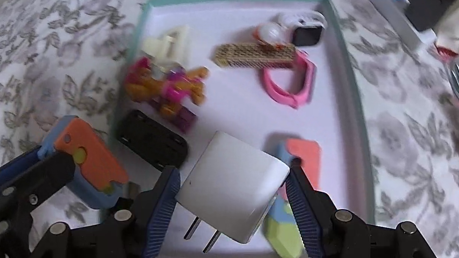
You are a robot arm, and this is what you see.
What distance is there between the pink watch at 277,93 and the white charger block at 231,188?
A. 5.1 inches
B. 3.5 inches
A.

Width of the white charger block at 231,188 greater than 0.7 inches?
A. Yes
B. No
A.

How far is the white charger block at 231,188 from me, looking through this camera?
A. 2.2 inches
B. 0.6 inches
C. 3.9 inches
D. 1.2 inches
C.

